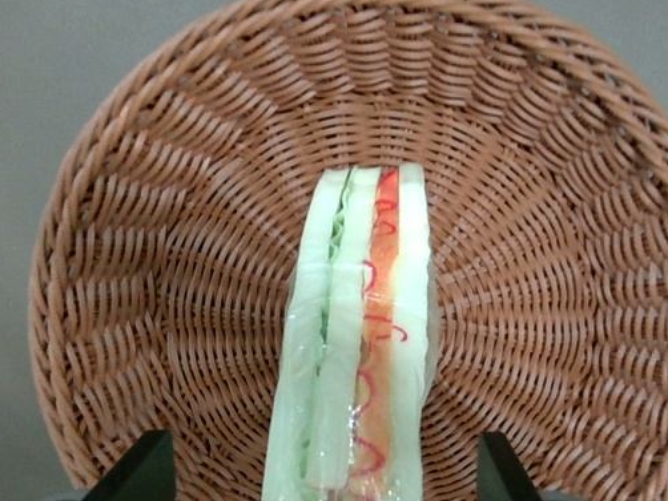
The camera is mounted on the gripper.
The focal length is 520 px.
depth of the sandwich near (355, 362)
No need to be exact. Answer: Approx. 16 cm
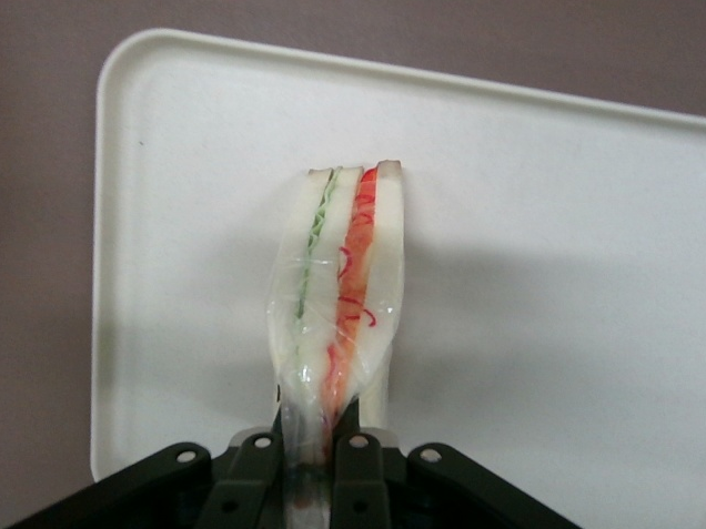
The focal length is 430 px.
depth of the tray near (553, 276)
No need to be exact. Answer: Approx. 22 cm
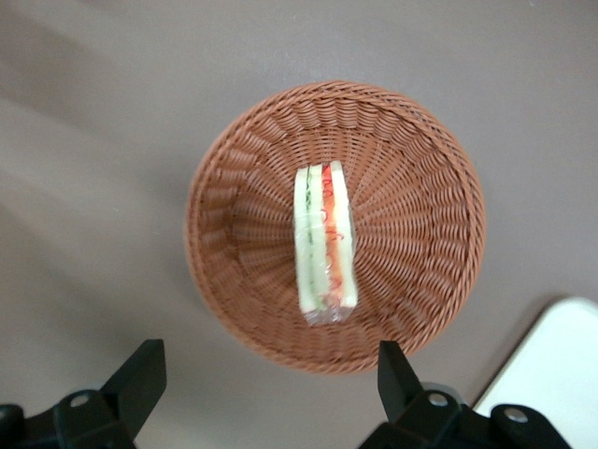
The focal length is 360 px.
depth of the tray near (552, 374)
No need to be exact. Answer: Approx. 43 cm
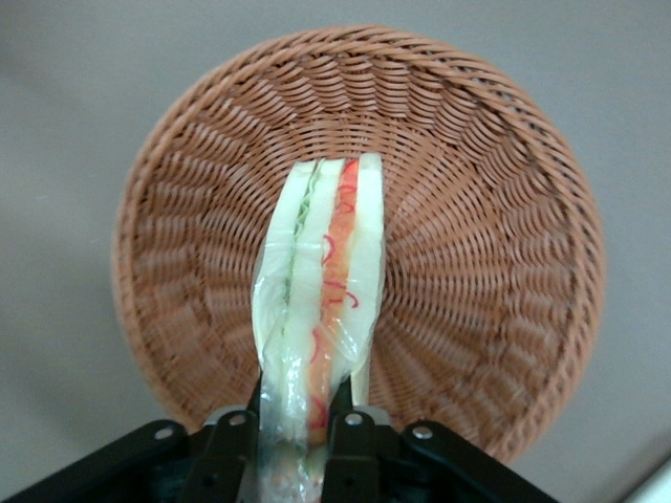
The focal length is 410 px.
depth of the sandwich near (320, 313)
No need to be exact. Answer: Approx. 15 cm
